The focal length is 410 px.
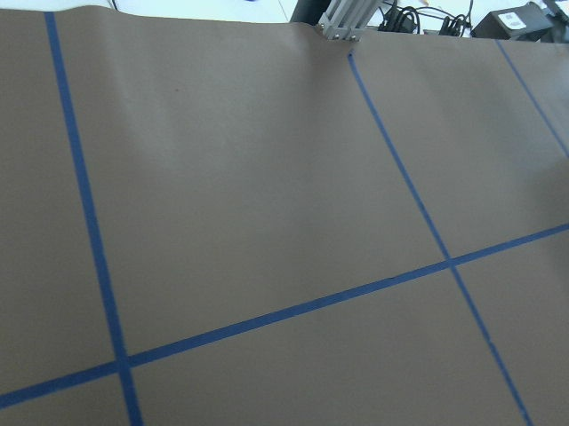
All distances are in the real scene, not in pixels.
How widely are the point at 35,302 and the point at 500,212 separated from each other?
59.3 centimetres

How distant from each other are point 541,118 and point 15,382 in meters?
0.873

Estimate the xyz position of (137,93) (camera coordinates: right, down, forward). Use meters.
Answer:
(-0.166, -0.137, 0.465)

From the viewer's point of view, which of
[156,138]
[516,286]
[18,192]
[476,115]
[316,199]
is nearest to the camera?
[18,192]

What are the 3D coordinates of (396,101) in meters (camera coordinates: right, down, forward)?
(0.168, -0.173, 0.626)

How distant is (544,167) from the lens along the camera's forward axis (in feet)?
2.294

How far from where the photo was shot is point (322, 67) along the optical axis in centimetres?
59.6

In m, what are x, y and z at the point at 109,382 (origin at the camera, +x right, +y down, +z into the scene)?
(-0.144, 0.138, 0.339)

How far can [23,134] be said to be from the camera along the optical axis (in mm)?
398

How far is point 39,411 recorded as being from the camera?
31.4 cm

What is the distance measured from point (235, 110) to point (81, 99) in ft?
0.556

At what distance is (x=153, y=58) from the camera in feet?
1.617

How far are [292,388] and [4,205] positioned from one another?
31.0 centimetres

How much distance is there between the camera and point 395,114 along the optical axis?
613 mm

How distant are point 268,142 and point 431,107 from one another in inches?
11.90

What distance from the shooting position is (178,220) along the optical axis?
0.419m

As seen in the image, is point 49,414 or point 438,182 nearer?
point 49,414

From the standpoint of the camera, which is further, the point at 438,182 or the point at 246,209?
the point at 438,182

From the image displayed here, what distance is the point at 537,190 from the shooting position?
26.13 inches

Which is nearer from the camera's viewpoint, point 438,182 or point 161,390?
point 161,390

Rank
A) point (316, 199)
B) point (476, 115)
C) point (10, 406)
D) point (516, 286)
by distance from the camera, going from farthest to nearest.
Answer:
point (476, 115) → point (516, 286) → point (316, 199) → point (10, 406)

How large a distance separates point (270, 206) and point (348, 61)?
11.65 inches

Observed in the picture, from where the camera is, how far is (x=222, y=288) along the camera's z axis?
40.6cm
